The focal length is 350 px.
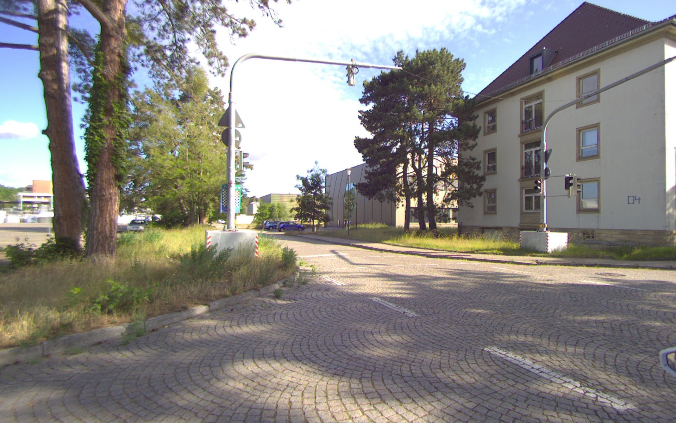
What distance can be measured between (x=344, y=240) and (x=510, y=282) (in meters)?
15.8

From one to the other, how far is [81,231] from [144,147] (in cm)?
3460

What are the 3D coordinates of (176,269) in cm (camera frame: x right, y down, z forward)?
(-355, 115, 751)

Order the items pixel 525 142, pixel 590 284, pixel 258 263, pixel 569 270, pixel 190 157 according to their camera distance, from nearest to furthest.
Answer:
pixel 258 263 → pixel 590 284 → pixel 569 270 → pixel 525 142 → pixel 190 157

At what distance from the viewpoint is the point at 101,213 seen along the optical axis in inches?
344

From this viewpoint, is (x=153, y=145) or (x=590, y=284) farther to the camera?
(x=153, y=145)

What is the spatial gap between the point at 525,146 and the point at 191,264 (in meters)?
27.5

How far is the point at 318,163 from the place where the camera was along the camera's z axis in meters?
40.1

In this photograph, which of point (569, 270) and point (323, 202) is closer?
point (569, 270)

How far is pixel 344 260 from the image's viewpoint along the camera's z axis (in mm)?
12088

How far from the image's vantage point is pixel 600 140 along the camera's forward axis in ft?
74.0

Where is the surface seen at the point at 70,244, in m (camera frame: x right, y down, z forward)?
(-7.26, 0.80, 9.30)

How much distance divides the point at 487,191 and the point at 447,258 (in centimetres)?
2102

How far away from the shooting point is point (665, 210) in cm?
1981

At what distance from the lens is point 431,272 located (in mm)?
9493

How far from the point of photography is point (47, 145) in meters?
8.87

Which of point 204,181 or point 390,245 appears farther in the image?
point 204,181

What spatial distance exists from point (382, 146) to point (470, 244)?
15.8 metres

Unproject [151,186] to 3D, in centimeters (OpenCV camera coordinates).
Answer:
(-2258, -320, 4147)

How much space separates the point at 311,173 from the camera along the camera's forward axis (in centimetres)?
3965

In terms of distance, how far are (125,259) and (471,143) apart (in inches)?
1013

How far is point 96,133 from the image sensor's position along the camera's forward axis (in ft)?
28.2

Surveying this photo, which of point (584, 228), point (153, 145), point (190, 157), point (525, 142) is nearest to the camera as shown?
point (584, 228)
